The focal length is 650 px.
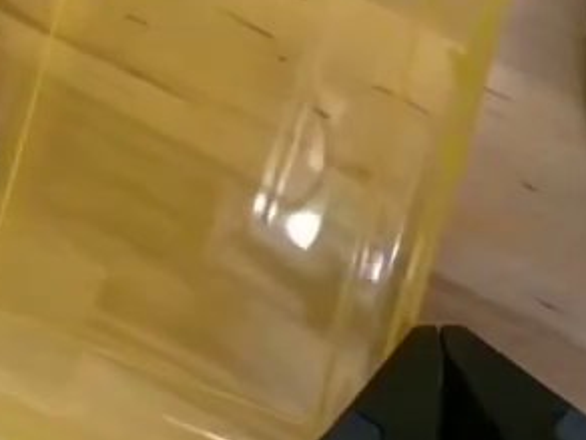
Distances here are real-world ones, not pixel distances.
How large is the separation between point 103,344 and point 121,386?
0.013 meters

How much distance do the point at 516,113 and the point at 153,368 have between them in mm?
123

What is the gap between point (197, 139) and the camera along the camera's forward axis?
18.2 cm

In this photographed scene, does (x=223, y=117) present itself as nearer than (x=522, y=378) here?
No

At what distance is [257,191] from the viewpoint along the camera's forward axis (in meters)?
0.180

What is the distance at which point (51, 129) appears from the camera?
7.33 inches

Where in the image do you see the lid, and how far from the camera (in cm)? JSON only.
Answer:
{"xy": [191, 179], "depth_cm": 18.2}

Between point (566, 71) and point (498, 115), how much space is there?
23mm

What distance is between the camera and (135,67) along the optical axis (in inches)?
7.26

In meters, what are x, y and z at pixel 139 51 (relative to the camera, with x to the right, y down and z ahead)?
(-0.041, -0.046, 0.185)

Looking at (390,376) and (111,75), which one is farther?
(111,75)

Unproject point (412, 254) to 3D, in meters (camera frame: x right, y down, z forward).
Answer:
(0.033, 0.009, 0.175)

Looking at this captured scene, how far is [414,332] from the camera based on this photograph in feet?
0.327

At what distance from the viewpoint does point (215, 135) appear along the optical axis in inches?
7.14

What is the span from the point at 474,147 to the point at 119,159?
0.097m

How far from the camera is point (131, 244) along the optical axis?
0.600ft

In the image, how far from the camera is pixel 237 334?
18.4cm
